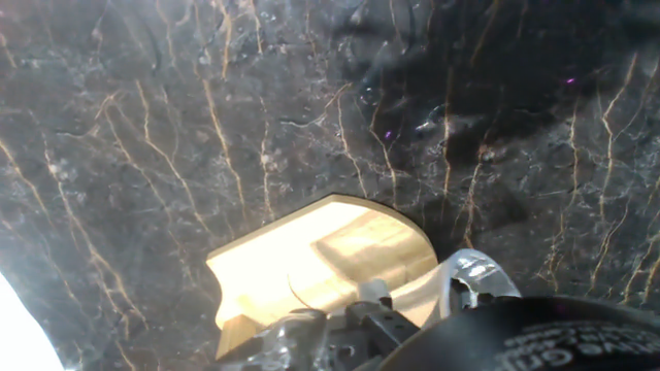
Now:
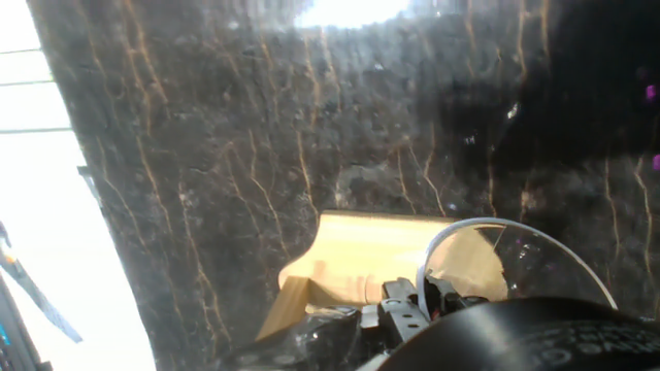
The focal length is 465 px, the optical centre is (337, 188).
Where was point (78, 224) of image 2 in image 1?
out of view
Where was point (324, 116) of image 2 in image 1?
[240, 60]
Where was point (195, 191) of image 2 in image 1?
[69, 160]
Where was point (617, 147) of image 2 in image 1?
[587, 91]
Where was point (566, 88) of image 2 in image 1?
[542, 21]
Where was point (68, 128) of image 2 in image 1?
out of view
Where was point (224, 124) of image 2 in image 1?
[97, 72]
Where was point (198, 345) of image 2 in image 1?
[105, 329]
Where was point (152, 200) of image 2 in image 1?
[10, 174]
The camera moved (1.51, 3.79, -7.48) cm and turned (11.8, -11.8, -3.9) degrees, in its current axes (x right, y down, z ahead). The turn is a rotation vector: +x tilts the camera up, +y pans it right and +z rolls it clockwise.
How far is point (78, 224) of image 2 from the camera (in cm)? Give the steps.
Match in image 1: out of view, so can't triangulate
Depth: about 47.4 cm
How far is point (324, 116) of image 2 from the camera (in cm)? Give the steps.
Match in image 1: (240, 60)
Lens distortion: small
Without the rotation = (240, 60) rotated by (-11.8, 11.8, 3.9) degrees = (344, 158)
Disparity in y = 158 - 116 = 42 px
Pixels from centre = 158 - 188 = -30 px
Depth = (focal length * move down - pixels from centre * move ahead) / disparity = (465 * 3.79 - (-30) * (-7.48)) / 42 = (1762.35 - 224.4) / 42 = 1537.95 / 42 = 36.6 cm
